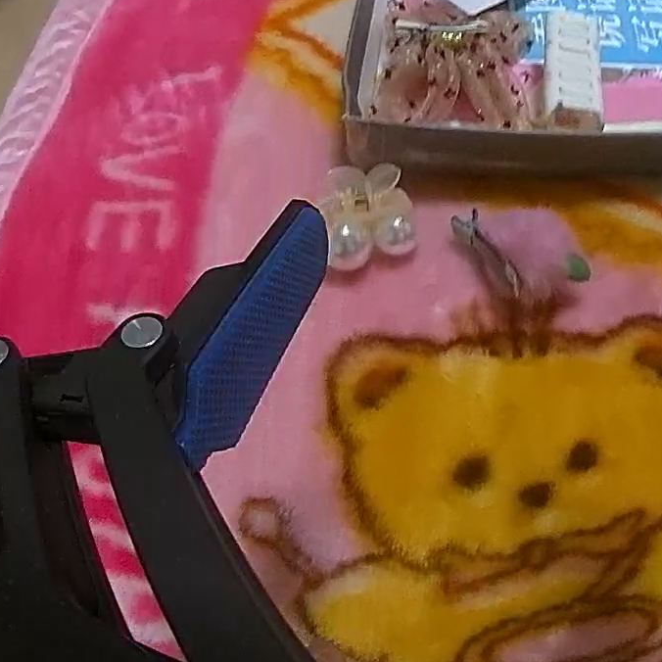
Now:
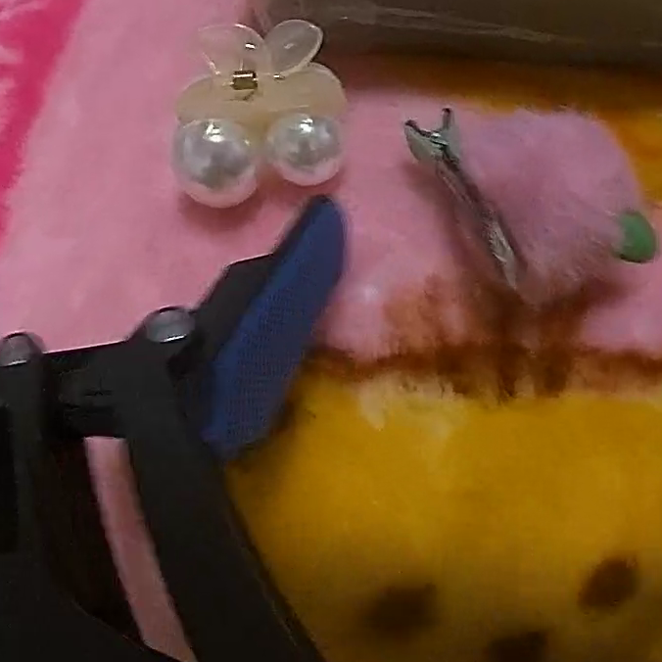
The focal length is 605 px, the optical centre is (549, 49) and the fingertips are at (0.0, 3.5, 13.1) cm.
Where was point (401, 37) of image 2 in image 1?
[440, 168]
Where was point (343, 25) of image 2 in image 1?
[408, 163]
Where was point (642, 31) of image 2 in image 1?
[579, 158]
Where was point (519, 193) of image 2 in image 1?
[518, 250]
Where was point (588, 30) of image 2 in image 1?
[547, 160]
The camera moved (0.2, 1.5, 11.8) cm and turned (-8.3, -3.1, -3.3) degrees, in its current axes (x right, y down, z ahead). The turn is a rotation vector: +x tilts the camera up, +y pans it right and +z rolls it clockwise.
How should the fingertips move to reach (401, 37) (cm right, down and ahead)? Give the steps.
Match in image 1: (440, 168)
Lens distortion: small
Without the rotation = (440, 168) rotated by (8.3, 3.1, 3.3) degrees = (471, 73)
Disparity in x = 471 - 401 = 70 px
Pixels from centre = 471 - 549 = -78 px
Depth = (focal length × move right - pixels from centre × move ahead) / disparity = (605 × 0.2 - (-78) × 11.8) / 70 = (121 - (-920.4)) / 70 = 1041.4 / 70 = 14.9 cm
Right of the camera = (x - centre x) × depth / focal length = (401 - 549) × 14.9 / 605 = -3.6 cm
Down from the camera = (y - centre y) × depth / focal length = (37 - 49) × 14.9 / 605 = -0.3 cm
Offset = (right, down, depth) - fingertips = (-3.6, -0.3, 14.9) - (0.0, 3.5, 13.1) = (-3.6, -3.8, 1.8) cm
Would closing now pinch that exact spot? no
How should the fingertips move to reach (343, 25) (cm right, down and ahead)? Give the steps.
Match in image 1: (408, 163)
Lens distortion: small
Without the rotation = (408, 163) rotated by (8.3, 3.1, 3.3) degrees = (440, 66)
Disparity in x = 440 - 343 = 97 px
Pixels from centre = 440 - 549 = -109 px
Depth = (focal length × move right - pixels from centre × move ahead) / disparity = (605 × 0.2 - (-109) × 11.8) / 97 = (121 - (-1286.2)) / 97 = 1407.2 / 97 = 14.5 cm
Right of the camera ≈ -5.1 cm
Down from the camera ≈ -0.6 cm
Offset = (right, down, depth) - fingertips = (-5.1, -0.6, 14.5) - (0.0, 3.5, 13.1) = (-5.1, -4.1, 1.4) cm
Would closing now pinch that exact spot? no
